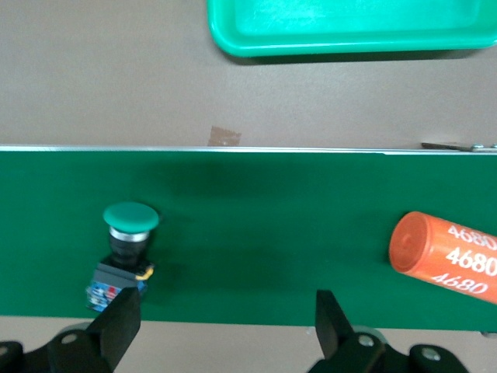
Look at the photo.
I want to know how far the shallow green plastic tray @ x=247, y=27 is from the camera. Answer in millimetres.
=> The shallow green plastic tray @ x=247, y=27 lies at roughly 268 millimetres from the camera.
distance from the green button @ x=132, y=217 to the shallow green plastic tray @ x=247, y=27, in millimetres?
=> The green button @ x=132, y=217 and the shallow green plastic tray @ x=247, y=27 are 192 millimetres apart.
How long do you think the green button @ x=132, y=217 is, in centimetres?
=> A ruler laid along the green button @ x=132, y=217 would read about 4.0 centimetres.
